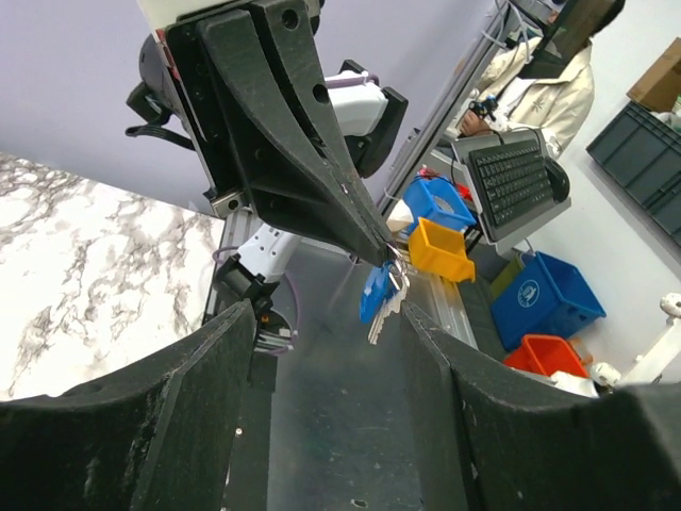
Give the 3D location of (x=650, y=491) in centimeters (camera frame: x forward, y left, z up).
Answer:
(3.3, -2.5, -1.9)

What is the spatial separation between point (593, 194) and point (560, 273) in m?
0.55

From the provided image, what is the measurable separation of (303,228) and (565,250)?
108.36 inches

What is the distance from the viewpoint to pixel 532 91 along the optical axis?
1.58 metres

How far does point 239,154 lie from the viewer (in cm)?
20.2

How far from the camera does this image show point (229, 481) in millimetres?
530

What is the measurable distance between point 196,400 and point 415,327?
6.1 centimetres

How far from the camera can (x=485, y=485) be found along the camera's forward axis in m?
0.06

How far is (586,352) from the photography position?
2283 millimetres

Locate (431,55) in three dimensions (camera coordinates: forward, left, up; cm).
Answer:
(70.7, -15.0, 34.9)

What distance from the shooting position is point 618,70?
98.07 inches

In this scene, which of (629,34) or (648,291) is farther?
(629,34)

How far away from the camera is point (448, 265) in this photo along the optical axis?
1.05 metres

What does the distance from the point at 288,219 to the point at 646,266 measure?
96.90 inches

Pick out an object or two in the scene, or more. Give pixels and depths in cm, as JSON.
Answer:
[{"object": "tag", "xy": [375, 294], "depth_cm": 20.5}]

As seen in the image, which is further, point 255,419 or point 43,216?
point 43,216

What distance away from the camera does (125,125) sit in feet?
2.48

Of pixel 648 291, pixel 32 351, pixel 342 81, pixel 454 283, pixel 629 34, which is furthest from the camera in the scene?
pixel 629 34
